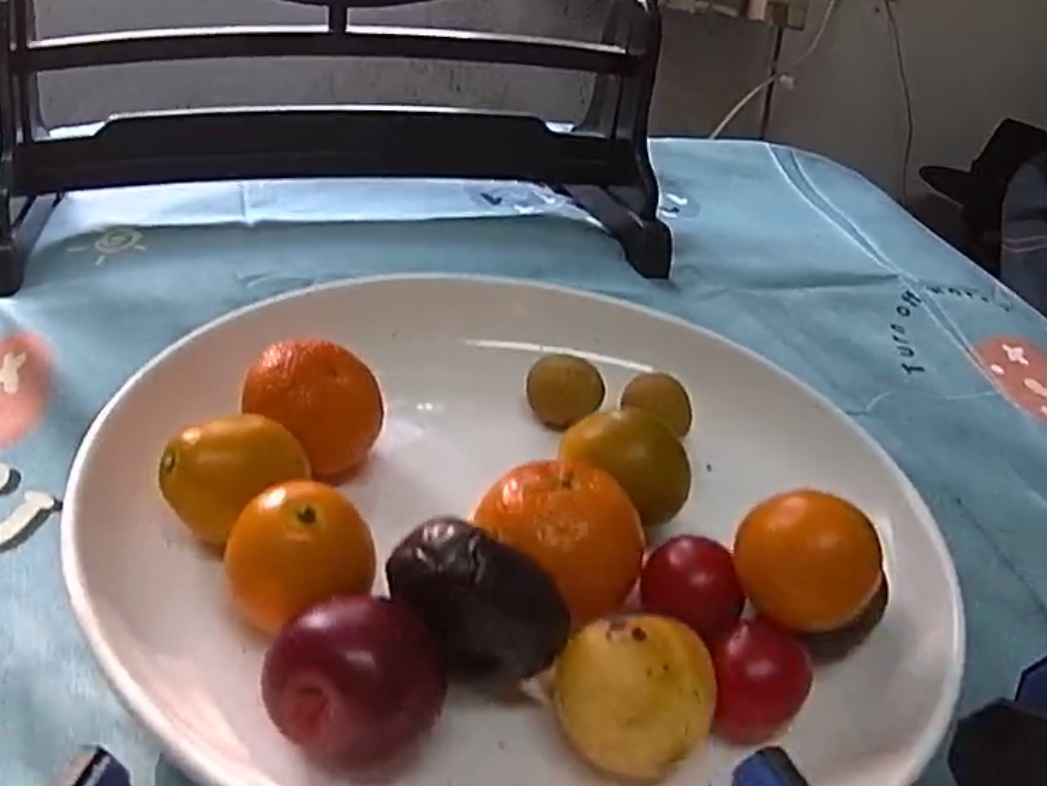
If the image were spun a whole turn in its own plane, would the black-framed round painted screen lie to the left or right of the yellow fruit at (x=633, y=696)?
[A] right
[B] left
B
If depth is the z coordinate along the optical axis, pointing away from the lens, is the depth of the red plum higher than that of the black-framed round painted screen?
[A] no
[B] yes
A
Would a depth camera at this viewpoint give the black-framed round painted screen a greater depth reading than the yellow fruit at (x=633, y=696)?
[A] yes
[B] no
A
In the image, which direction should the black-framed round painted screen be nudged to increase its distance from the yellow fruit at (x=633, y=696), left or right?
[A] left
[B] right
A
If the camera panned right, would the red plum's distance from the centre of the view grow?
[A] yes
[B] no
A
